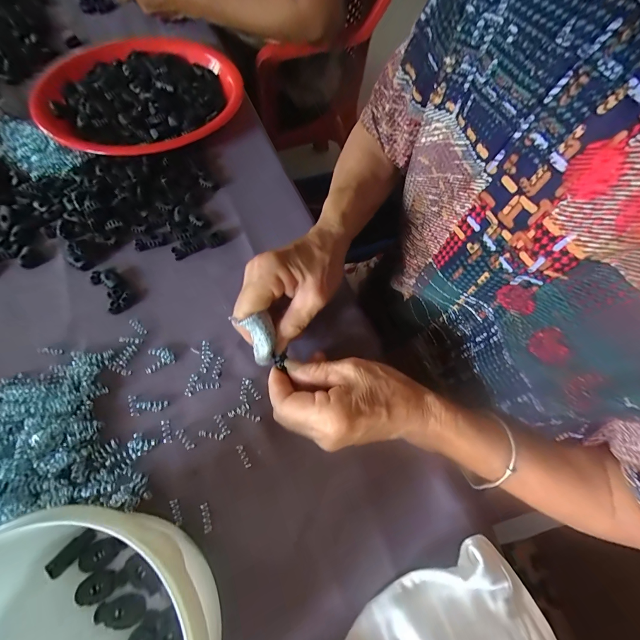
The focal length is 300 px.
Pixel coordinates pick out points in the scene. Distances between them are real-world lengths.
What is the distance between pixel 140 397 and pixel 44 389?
71mm

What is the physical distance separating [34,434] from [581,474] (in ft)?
1.327

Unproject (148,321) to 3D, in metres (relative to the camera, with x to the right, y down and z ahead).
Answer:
(-0.164, 0.002, 0.289)

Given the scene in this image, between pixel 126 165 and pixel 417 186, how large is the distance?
327mm

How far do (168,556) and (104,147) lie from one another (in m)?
0.404

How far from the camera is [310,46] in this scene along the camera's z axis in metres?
0.502

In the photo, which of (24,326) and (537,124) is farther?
(24,326)

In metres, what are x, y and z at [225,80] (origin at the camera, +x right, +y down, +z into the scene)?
(-0.141, -0.356, 0.449)

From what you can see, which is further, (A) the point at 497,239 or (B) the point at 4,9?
(B) the point at 4,9

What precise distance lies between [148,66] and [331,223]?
400mm

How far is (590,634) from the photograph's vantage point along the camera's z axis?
52.8 cm

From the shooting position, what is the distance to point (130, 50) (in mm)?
427

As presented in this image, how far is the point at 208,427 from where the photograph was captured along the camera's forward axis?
0.250 metres

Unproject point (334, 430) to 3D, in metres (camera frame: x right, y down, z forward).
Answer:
(0.009, 0.071, 0.195)

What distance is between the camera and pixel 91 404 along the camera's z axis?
0.250 meters

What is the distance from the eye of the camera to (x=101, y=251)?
12.30 inches

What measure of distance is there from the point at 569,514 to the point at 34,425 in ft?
1.317

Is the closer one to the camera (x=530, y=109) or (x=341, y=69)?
(x=530, y=109)

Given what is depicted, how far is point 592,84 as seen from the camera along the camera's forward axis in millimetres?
139

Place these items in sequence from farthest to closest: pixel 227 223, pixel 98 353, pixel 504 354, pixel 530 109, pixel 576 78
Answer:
pixel 227 223, pixel 98 353, pixel 504 354, pixel 530 109, pixel 576 78

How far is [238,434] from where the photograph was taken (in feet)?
0.813

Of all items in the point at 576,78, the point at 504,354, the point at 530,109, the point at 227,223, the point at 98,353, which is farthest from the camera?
the point at 227,223

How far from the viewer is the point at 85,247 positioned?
0.309 metres
